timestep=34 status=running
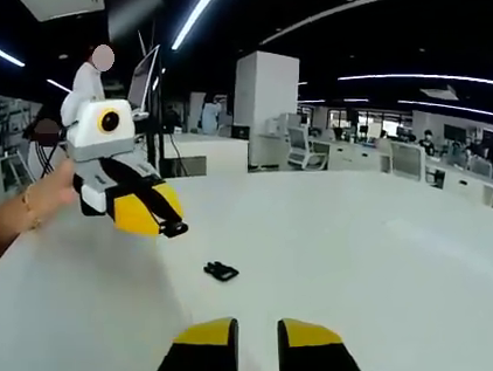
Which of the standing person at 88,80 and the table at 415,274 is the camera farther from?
That would be the standing person.
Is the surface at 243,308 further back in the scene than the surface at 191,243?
No.
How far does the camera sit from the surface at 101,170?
Roughly 23.6 centimeters.
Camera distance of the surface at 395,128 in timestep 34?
Its depth is about 445.9 centimeters.
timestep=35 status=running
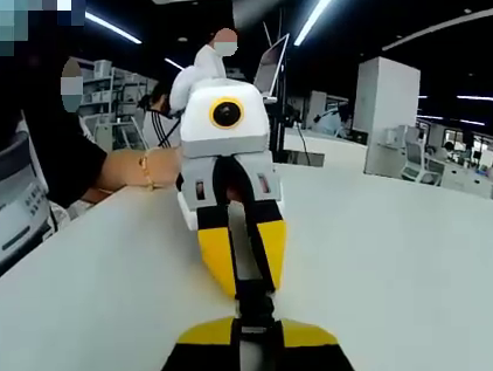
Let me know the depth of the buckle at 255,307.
It's about 13.2 centimeters away.
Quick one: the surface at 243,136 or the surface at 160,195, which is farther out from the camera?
I think the surface at 160,195.
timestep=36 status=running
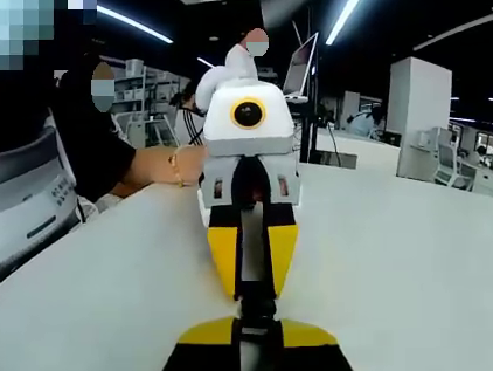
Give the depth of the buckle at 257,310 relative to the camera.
It's 12.6 centimeters away.
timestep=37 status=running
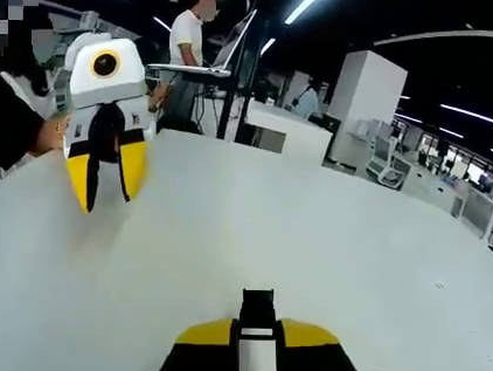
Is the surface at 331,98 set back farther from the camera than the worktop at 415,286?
Yes.
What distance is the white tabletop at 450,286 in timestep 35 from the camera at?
15.4 centimeters or so.
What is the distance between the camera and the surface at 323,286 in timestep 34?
The camera is 20.5 centimeters from the surface at 323,286 in timestep 34.
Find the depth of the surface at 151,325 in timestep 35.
Its depth is about 11.5 centimeters.
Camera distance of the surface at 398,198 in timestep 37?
It's 65.5 centimeters away.
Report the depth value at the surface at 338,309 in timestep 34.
17.2 centimeters or so.
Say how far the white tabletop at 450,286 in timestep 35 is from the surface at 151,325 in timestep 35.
24.5 centimeters or so.
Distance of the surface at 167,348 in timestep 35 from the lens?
10.1 centimeters or so.
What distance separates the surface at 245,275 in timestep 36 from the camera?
17.1 centimeters or so.
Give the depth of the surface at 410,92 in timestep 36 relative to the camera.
Estimated at 365.8 centimeters.
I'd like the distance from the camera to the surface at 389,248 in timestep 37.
About 31.7 centimeters from the camera.
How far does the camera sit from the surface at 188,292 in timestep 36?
Looks like 14.4 centimeters.
